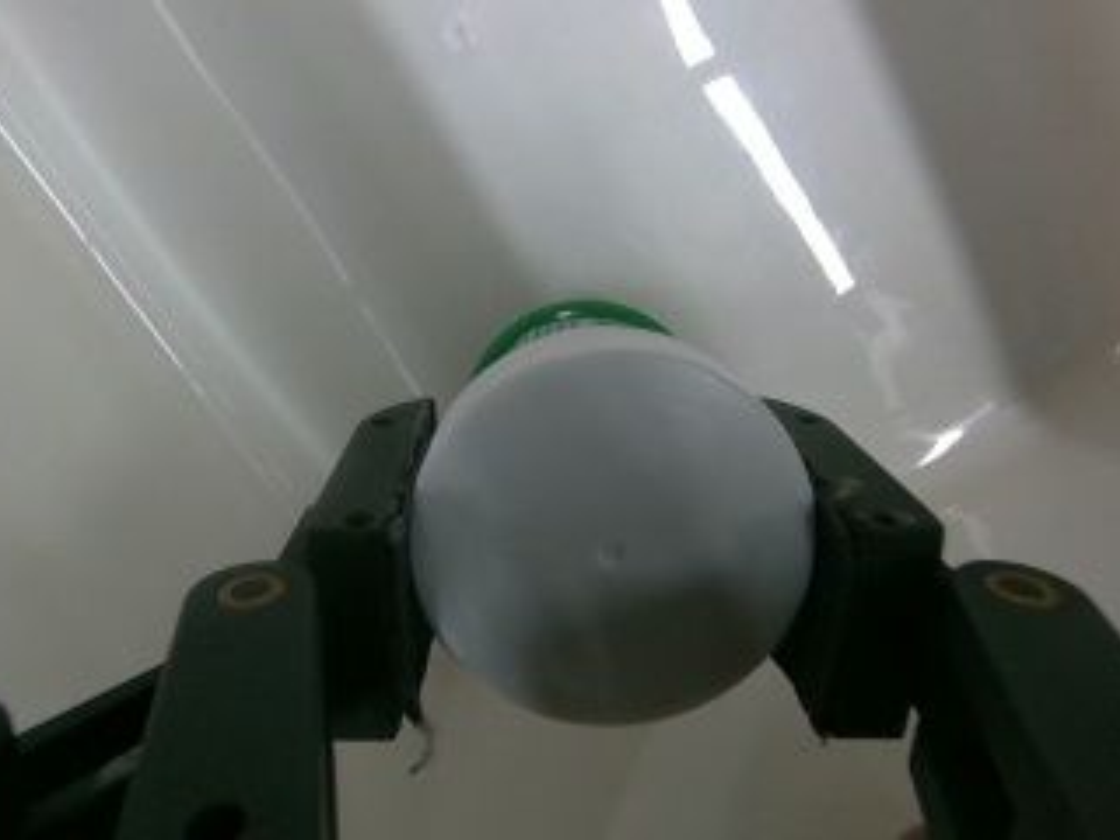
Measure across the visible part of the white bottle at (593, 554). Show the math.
Physical size ~ 4.0 cm
Edge pixels: (503, 690), (717, 370)
Size in the image = sqrt((717 - 503)**2 + (690 - 370)**2) = 385 px
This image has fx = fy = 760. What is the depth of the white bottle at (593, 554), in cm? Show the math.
Distance from the camera = focal length * physical size / size in the image = 760 * 4.0 / 385 = 7.9 cm
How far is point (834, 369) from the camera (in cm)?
13.6
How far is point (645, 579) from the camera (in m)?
0.078
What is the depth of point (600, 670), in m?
0.080
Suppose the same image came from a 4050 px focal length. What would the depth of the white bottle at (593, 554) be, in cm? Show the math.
Distance from the camera = focal length * physical size / size in the image = 4050 * 4.0 / 385 = 42.1 cm
